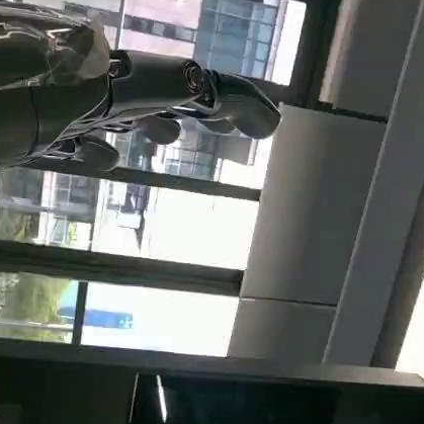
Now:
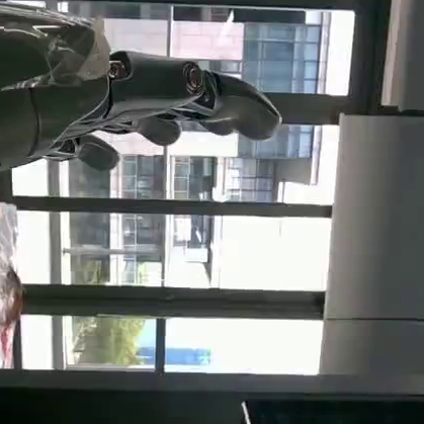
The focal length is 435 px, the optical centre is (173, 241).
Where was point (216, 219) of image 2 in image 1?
[152, 188]
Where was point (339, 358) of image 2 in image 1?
[249, 334]
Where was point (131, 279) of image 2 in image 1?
[59, 238]
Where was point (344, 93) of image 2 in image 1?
[287, 83]
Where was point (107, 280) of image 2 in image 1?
[35, 237]
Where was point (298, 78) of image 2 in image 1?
[248, 57]
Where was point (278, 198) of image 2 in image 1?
[215, 175]
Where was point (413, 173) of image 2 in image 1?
[337, 169]
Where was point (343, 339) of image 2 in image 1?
[255, 316]
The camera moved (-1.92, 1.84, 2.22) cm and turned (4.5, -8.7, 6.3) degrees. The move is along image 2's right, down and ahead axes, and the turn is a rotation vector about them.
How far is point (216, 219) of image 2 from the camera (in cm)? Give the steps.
In image 1: (152, 188)
Lens distortion: small
Corrected for the turn = (152, 188) rotated by (-4.5, 8.7, -6.3) degrees = (214, 221)
Disparity in x = 214 - 216 = -2 px, too small to triangulate
Estimated depth: about 220.4 cm
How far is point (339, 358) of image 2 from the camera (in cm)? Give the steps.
In image 1: (249, 334)
Lens distortion: small
Corrected for the turn = (249, 334) rotated by (-4.5, 8.7, -6.3) degrees = (334, 362)
Disparity in x = 334 - 339 = -5 px, too small to triangulate
Estimated depth: about 215.7 cm
